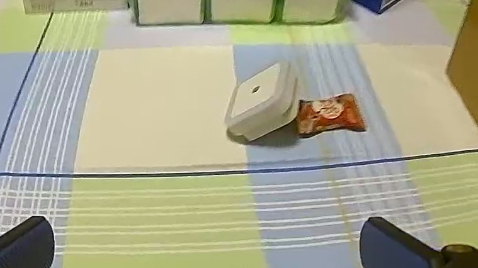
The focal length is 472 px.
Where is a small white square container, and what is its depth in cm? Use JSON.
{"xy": [259, 110], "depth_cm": 38.4}
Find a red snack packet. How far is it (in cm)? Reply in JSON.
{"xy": [330, 116], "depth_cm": 42.0}
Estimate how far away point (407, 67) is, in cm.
50.5
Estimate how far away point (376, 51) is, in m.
0.524
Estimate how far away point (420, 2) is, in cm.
61.9
